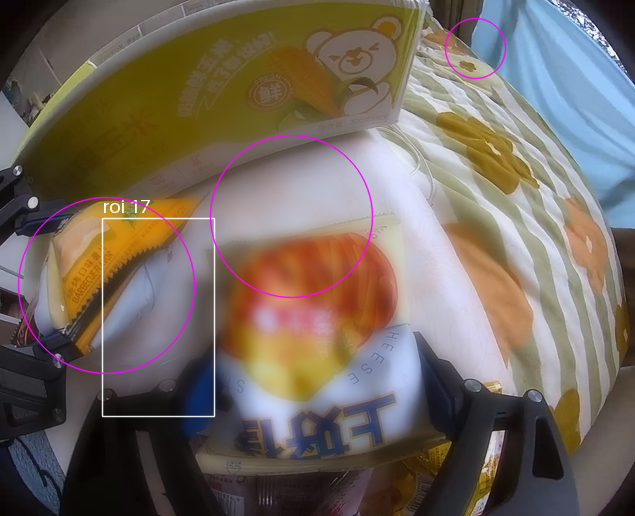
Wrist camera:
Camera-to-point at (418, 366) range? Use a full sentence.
The distance from the camera to the point at (418, 366) is 8.4 cm.
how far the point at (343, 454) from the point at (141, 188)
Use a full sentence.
The point at (141, 188) lies at a distance from the point at (343, 454) of about 18.9 cm.
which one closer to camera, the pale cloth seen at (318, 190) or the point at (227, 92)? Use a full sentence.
Of the pale cloth seen at (318, 190) and the point at (227, 92), the camera is closer to the point at (227, 92).
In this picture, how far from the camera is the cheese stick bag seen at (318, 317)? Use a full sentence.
Relative to the camera, the cheese stick bag seen at (318, 317) sits at a depth of 8.9 cm.
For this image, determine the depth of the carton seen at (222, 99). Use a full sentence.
Measured from the camera, the carton seen at (222, 99) is 10.3 cm away.
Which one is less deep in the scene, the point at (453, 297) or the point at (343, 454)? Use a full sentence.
The point at (453, 297) and the point at (343, 454) differ in depth, and the closer of them is the point at (343, 454).
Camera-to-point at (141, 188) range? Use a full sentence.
The range from the camera to the point at (141, 188) is 13.0 cm.
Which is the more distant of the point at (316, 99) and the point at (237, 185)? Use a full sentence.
Looking at the point at (316, 99) and the point at (237, 185), the one further back is the point at (237, 185).
